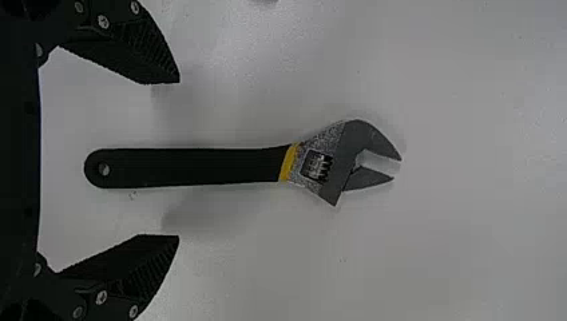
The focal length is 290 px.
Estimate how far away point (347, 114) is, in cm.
17.3
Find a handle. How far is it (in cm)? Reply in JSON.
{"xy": [119, 169], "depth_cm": 18.3}
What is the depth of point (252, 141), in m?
0.18
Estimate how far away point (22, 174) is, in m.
0.08
